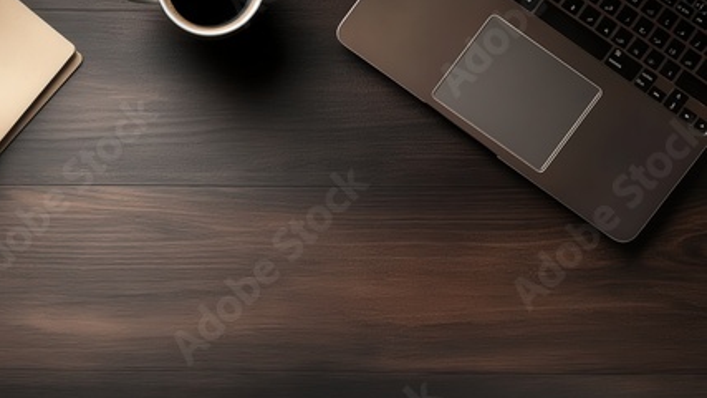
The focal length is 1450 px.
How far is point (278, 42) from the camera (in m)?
1.34
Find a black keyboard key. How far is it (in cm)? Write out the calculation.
Position in the image: (575, 30)
Edges: (540, 9), (608, 52)
Apparent size = √((608 − 540)² + (52 − 9)²) = 80 px
Actual size ≈ 7.3 cm
Distance from the camera = focal length × actual size ÷ apparent size = 1450 × 7.3 ÷ 80 = 132.3 cm
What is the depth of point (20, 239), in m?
1.33
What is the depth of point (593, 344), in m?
1.32
